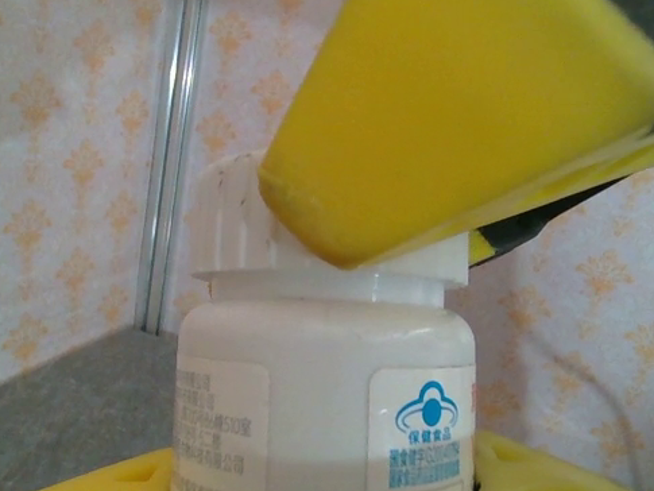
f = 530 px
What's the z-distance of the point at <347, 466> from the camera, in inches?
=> about 2.4 inches
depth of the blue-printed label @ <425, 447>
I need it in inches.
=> about 2.6 inches
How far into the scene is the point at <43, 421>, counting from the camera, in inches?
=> about 19.1 inches
